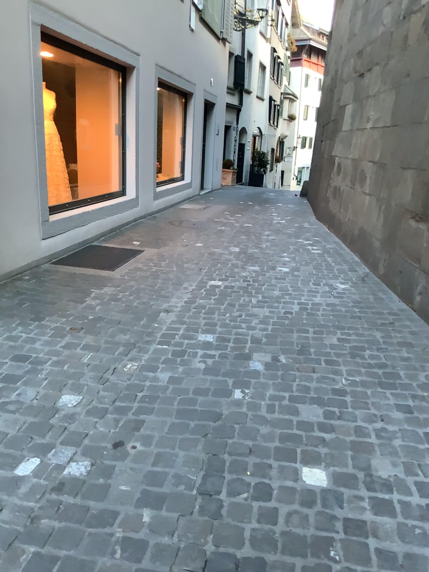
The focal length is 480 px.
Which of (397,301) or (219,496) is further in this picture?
(397,301)

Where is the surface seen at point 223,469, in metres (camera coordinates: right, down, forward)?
(0.04, 0.73, 1.83)

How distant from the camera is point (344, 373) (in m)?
2.59

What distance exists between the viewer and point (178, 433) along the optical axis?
6.75ft

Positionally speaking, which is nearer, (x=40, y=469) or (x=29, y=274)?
(x=40, y=469)

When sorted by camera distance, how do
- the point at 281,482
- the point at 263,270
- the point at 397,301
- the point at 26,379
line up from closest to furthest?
the point at 281,482
the point at 26,379
the point at 397,301
the point at 263,270

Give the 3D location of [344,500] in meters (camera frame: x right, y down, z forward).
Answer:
(0.46, 0.78, 1.68)

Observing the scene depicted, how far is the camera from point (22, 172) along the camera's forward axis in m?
3.91

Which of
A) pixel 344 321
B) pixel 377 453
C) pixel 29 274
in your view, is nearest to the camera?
pixel 377 453

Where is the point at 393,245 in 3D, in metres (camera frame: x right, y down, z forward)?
(1.57, -0.30, 4.14)

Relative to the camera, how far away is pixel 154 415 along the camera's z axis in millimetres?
2191

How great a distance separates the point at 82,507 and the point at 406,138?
3.84m

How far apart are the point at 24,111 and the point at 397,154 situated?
323 cm

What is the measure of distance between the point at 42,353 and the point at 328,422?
63.7 inches

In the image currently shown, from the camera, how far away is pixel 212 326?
3211mm

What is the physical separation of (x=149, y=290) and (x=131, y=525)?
8.00 ft

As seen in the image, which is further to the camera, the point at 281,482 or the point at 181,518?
the point at 281,482

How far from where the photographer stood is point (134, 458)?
1893 mm

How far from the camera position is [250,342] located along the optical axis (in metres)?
2.98

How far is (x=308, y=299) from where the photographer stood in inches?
148

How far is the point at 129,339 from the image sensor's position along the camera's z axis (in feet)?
9.74

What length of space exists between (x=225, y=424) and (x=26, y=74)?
332 cm

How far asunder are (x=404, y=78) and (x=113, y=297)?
319 centimetres
